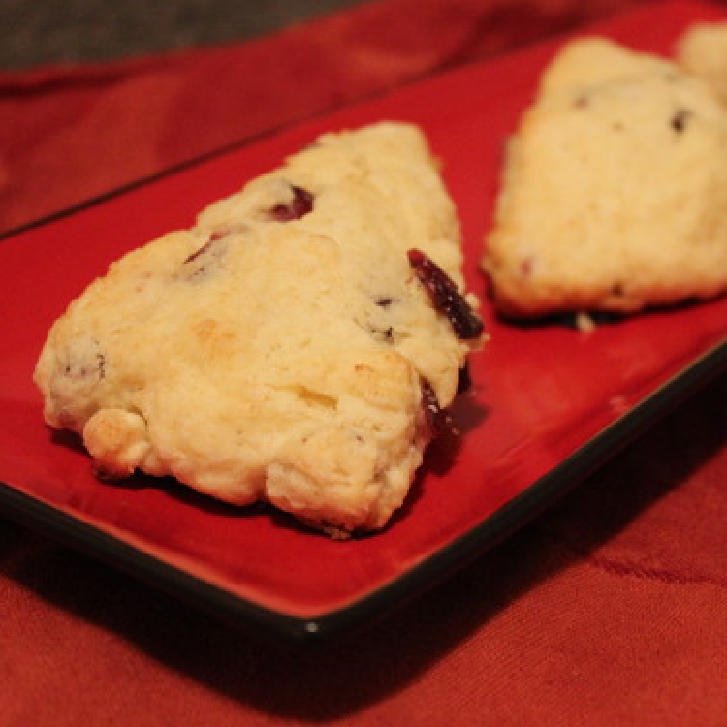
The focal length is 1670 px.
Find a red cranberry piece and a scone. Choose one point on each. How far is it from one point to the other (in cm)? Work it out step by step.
Red cranberry piece: pixel (446, 295), depth ~ 29.1 cm
Scone: pixel (280, 336), depth ~ 27.5 cm
Gap across the image ~ 2.8 cm
Depth gap = 29.1 - 27.5 = 1.6 cm
Total distance = sqrt(gap across the image**2 + depth gap**2) = sqrt(2.8**2 + 1.6**2) = 3.2 cm
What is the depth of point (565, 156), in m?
0.341
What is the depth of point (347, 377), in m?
0.271
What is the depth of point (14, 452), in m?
0.278
